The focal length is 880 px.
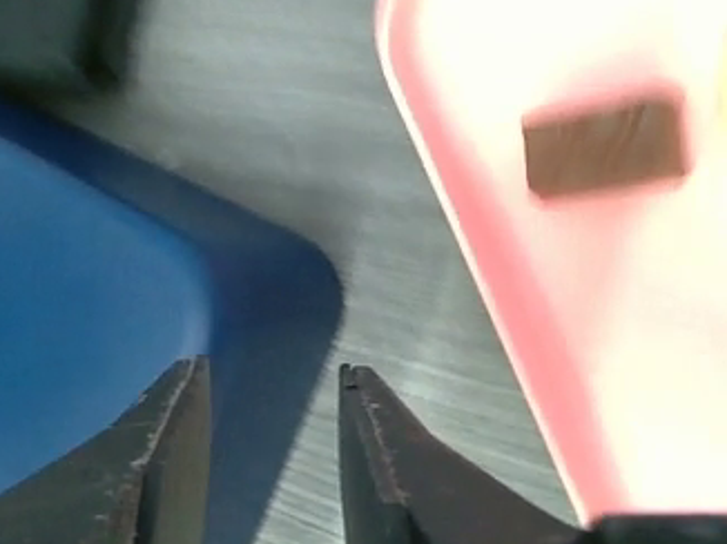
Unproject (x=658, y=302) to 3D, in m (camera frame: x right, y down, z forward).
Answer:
(0.071, 0.007, 0.217)

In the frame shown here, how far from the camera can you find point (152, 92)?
0.289 metres

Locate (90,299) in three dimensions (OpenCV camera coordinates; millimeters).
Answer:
(-68, 7, 213)

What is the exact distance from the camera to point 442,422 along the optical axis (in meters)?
0.243

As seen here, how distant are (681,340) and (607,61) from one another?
71mm

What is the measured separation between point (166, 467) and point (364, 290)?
14.9cm

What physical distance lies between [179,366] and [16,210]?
0.359 ft

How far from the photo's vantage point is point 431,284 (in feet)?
0.806

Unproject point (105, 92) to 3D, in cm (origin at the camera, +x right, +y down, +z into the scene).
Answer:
(-8.6, -6.0, 28.5)

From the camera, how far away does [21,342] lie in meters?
0.223

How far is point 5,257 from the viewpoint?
0.226 m

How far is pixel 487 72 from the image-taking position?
23.5 cm

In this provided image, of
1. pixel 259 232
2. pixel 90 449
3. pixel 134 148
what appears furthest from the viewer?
pixel 134 148

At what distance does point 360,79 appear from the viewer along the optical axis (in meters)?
0.256

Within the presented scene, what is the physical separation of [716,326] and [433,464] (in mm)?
136

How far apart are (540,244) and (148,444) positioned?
5.84 inches

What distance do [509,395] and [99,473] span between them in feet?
0.523

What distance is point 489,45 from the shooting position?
235 millimetres

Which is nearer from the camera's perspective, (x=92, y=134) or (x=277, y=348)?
(x=277, y=348)

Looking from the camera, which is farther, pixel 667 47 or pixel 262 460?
pixel 262 460

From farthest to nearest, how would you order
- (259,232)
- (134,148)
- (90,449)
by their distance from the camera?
(134,148), (259,232), (90,449)

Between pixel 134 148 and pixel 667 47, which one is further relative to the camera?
pixel 134 148

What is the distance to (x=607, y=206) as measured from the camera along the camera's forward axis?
22.3cm
